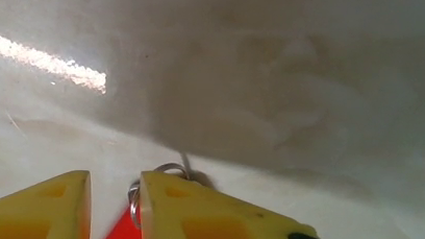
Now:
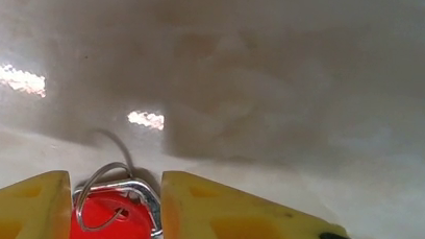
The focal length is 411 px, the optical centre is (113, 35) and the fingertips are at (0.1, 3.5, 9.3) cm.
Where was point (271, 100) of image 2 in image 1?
[341, 111]
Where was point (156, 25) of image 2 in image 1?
[218, 27]
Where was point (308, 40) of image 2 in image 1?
[387, 48]
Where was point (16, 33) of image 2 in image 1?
[79, 30]
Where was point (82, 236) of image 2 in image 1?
[135, 233]
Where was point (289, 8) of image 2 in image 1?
[365, 13]
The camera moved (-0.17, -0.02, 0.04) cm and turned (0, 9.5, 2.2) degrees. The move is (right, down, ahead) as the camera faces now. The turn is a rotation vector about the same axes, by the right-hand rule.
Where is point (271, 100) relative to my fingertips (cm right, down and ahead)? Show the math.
In image 1: (341, 111)
Lens distortion: small, but the parallax is too slight for a reliable depth
Depth by eye ≈ 9.4 cm
Right of the camera = (x - centre x) * depth / focal length = (271 - 113) * 9.4 / 411 = 3.6 cm
Down from the camera = (y - centre y) * depth / focal length = (100 - 35) * 9.4 / 411 = 1.5 cm
From the fingertips = (right, down, depth) - fingertips = (3.6, 1.5, 9.4) - (0.1, 3.5, 9.3) = (3.5, -2.0, 0.1) cm
Would closing now pinch that exact spot? maybe
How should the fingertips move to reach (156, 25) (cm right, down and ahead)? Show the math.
In image 1: (218, 27)
Lens distortion: small
Corrected for the turn = (218, 27) rotated by (0, -9.5, -2.2) degrees = (147, 25)
Shift in x = 147 - 156 = -9 px, too small to triangulate
Depth by eye ≈ 9.2 cm
Right of the camera = (x - centre x) * depth / focal length = (156 - 113) * 9.2 / 411 = 1.0 cm
Down from the camera = (y - centre y) * depth / focal length = (25 - 35) * 9.2 / 411 = -0.2 cm
From the fingertips = (right, down, depth) - fingertips = (1.0, -0.2, 9.2) - (0.1, 3.5, 9.3) = (0.9, -3.7, -0.1) cm
Would closing now pinch that exact spot? no
